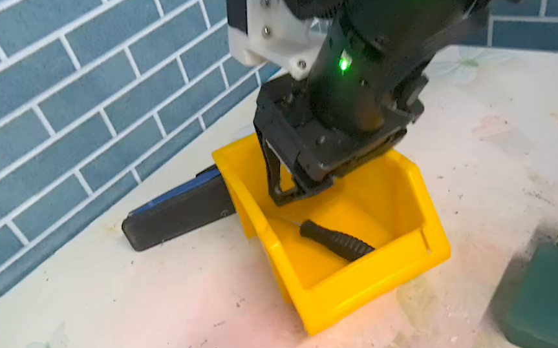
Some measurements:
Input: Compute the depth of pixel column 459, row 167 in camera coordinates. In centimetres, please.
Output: 42.9 cm.
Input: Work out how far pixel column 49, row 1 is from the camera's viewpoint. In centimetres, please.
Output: 47.1 cm.
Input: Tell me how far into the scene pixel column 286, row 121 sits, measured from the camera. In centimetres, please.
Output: 27.5 cm.
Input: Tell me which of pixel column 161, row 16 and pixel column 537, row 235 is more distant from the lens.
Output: Pixel column 161, row 16.
